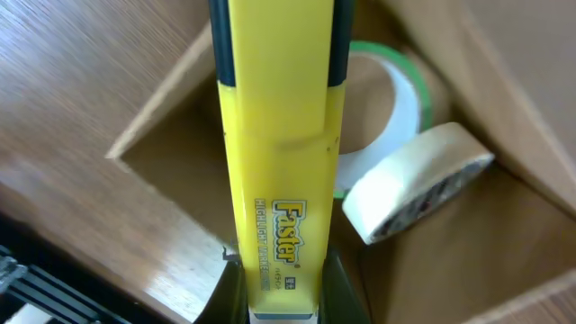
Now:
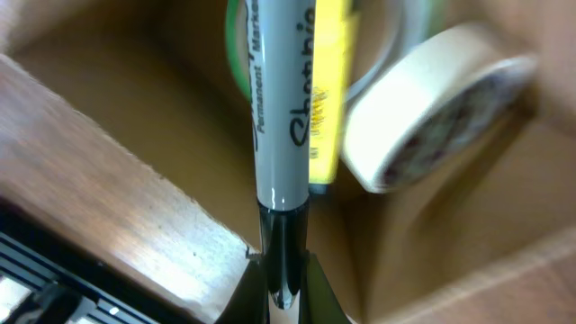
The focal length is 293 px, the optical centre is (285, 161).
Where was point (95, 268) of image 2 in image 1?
[133, 307]
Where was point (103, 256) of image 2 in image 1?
[139, 296]
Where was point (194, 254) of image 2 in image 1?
hidden
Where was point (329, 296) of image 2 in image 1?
on the gripper
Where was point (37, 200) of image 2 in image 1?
[86, 248]
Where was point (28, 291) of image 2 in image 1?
out of view
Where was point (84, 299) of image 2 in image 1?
out of view
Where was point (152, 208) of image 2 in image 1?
[186, 253]
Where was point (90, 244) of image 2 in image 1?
[129, 285]
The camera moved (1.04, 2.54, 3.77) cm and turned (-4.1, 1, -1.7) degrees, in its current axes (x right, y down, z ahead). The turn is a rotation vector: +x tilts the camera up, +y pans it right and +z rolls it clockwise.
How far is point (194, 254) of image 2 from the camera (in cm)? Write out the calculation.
In image 1: hidden, so can't triangulate
Estimated depth ≈ 27.2 cm
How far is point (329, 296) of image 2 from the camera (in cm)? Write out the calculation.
In image 1: it moves with the camera, so can't triangulate
Estimated depth ≈ 6.5 cm
